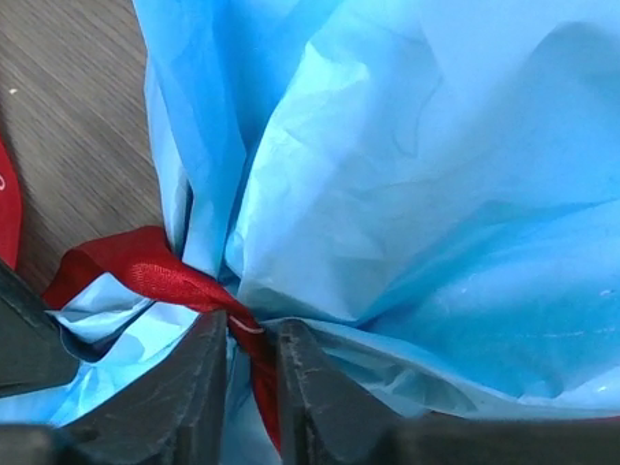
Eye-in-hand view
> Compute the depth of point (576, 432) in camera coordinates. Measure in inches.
1.4
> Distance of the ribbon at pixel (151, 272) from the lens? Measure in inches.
6.1
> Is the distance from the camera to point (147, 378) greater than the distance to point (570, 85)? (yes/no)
no
